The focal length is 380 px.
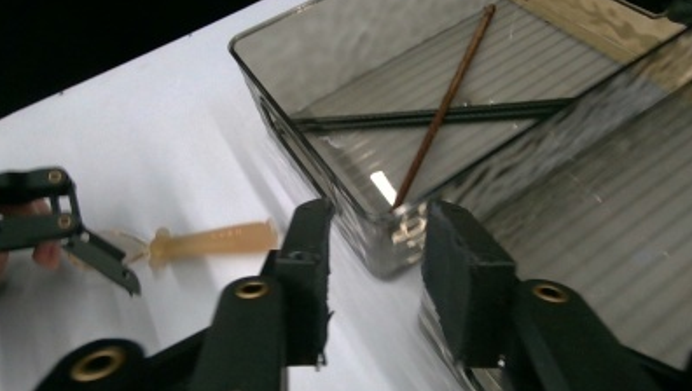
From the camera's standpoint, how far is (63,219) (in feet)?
0.574

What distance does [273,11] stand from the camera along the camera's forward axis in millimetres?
369

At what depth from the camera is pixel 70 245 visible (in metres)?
0.178

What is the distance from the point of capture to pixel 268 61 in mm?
250

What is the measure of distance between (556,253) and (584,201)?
4.1 cm

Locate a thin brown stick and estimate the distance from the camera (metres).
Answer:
(442, 103), 0.274 metres

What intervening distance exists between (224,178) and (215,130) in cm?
5.0

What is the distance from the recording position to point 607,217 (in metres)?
0.220

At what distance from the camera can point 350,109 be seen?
288 mm

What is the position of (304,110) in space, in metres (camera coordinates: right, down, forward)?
(-0.032, -0.065, 0.293)

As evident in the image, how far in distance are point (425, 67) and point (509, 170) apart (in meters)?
0.147

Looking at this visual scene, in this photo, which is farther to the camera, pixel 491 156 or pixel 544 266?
pixel 544 266

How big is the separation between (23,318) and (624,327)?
1.132ft

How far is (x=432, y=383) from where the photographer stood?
0.612 feet

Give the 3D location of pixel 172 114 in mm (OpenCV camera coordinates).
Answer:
(-144, -67, 313)

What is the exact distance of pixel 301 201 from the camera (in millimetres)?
252

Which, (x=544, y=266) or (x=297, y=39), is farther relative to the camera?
(x=297, y=39)

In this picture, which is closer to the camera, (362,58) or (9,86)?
(362,58)
